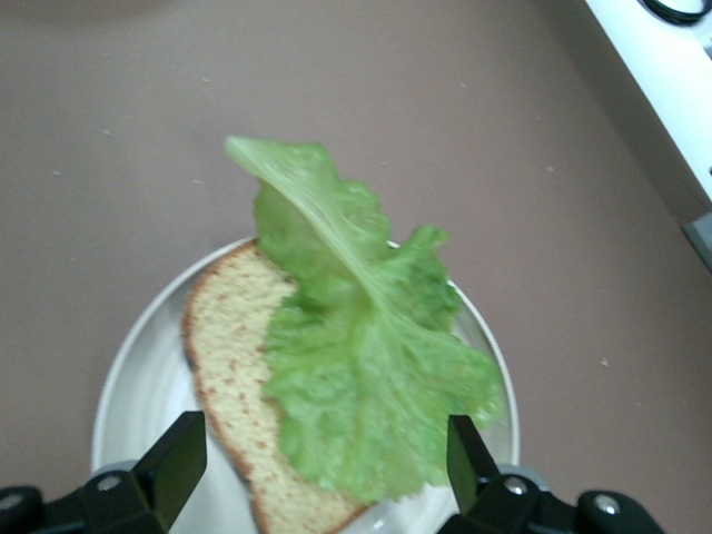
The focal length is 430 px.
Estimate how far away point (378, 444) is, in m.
0.193
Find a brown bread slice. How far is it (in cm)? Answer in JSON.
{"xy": [236, 295], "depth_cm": 20.2}
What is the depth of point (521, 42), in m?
0.346
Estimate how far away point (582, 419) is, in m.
0.262
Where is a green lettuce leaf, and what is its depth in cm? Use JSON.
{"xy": [372, 367], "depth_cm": 19.2}
